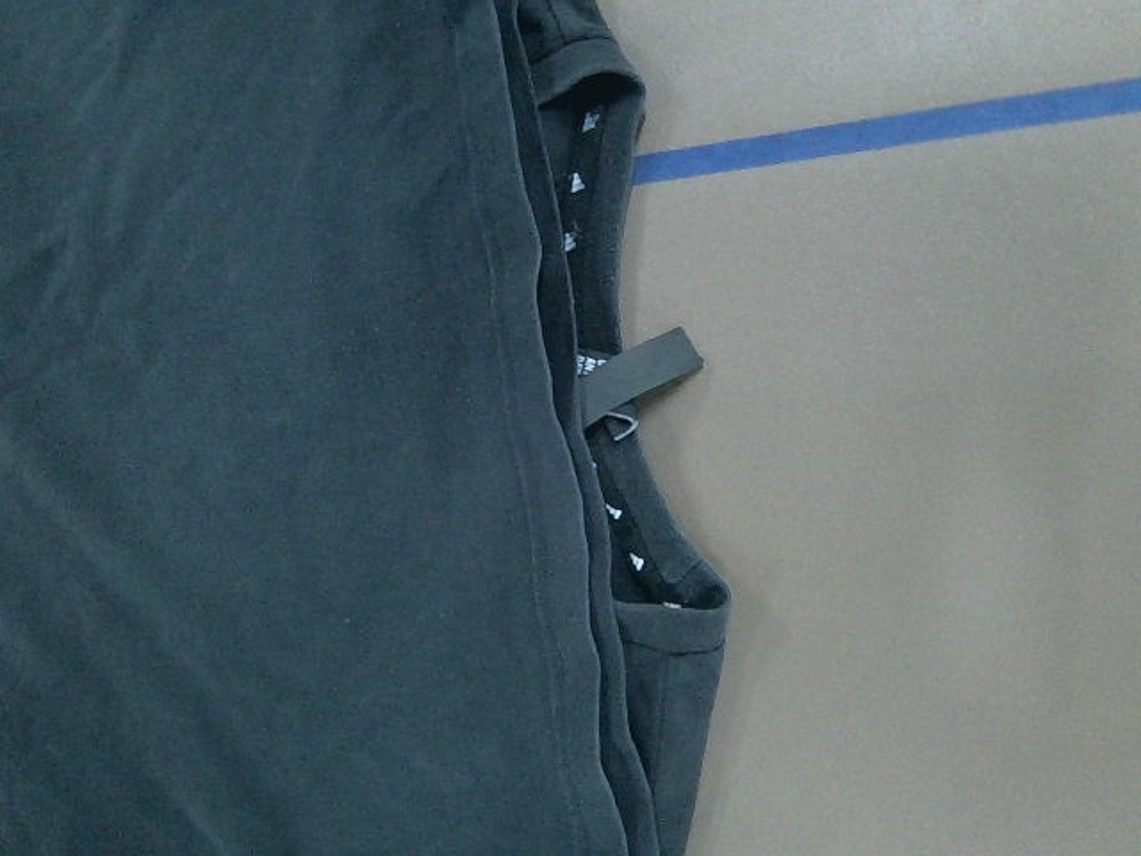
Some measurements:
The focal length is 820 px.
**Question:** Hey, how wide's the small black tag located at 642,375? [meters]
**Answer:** I'd say 0.017 meters.

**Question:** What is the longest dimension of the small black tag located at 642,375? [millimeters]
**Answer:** I make the small black tag located at 642,375 about 43 millimeters.

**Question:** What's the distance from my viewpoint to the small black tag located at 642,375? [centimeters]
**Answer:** The depth is 27.9 centimeters.

